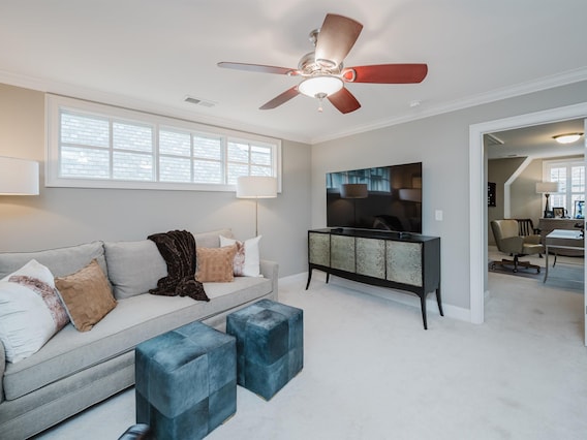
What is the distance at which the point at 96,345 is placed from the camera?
70.9 inches

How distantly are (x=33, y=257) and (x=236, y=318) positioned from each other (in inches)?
64.0

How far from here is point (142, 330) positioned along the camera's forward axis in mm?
2013

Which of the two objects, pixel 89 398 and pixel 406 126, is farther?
pixel 406 126

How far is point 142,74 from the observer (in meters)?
2.49

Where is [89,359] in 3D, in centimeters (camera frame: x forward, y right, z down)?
(177, -125, 86)

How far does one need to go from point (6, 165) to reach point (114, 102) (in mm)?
1184

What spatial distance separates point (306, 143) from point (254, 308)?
3220mm

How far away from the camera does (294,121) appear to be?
12.2 ft

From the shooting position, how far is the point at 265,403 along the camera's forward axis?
184cm

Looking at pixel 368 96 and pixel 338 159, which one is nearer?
pixel 368 96

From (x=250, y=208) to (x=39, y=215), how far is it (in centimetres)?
222

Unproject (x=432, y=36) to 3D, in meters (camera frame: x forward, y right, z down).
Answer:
(1.82, 0.94, -1.23)

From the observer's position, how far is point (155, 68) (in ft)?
7.78

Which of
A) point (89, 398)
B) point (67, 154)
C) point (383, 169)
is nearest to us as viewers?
point (89, 398)

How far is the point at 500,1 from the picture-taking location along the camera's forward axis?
150cm

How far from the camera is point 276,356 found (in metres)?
1.89

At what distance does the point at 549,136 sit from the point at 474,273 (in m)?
3.68

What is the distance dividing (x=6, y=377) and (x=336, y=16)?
7.92ft

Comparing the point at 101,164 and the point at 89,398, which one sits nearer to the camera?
the point at 89,398

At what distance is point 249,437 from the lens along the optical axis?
1.57 m

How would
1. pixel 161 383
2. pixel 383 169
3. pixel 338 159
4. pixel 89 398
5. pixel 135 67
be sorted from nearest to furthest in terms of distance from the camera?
1. pixel 161 383
2. pixel 89 398
3. pixel 135 67
4. pixel 383 169
5. pixel 338 159

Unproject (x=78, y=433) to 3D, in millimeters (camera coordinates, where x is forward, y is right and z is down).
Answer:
(1655, -1230, 1225)
